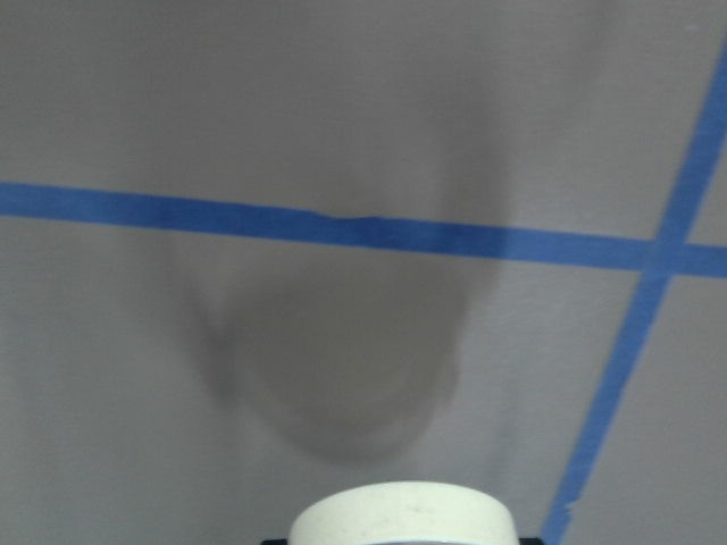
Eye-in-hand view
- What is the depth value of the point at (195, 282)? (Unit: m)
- About 0.178 m
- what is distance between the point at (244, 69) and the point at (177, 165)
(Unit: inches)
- About 1.4 in
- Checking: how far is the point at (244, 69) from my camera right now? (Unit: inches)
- About 5.9 in
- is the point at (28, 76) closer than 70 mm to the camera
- No
